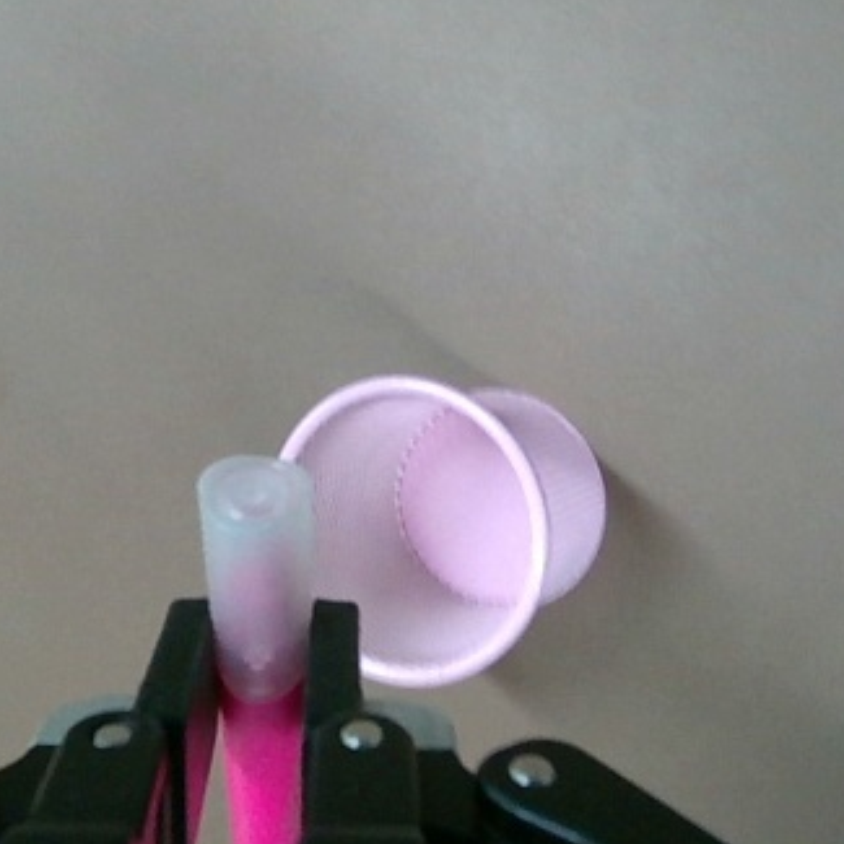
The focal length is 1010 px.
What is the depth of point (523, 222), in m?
0.378
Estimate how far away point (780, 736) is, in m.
0.328
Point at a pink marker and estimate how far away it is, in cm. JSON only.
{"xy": [255, 499], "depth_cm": 14.8}
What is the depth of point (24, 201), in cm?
49.6
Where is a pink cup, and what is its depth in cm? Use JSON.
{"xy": [458, 499], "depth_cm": 37.9}
